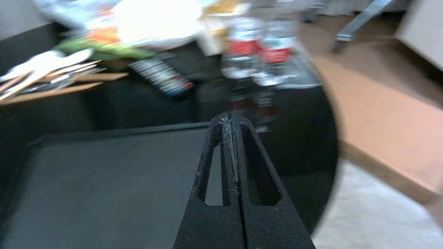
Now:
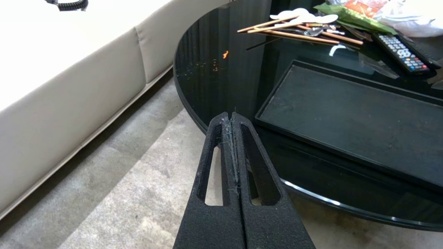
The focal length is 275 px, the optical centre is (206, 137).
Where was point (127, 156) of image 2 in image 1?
hidden
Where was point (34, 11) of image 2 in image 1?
out of view
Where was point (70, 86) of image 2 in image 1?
out of view
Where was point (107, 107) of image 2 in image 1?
hidden
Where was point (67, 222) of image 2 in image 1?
out of view
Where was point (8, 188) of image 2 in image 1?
out of view
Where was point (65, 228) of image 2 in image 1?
out of view
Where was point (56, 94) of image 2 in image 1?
out of view
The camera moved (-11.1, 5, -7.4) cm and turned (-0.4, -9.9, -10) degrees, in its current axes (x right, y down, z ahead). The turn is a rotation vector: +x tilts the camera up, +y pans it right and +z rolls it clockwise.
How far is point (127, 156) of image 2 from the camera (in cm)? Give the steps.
Match in image 1: hidden, so can't triangulate
Depth by eye ≈ 107.1 cm
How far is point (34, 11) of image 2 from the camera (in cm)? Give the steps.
Match in image 1: out of view, so can't triangulate
Depth by eye ≈ 103.2 cm
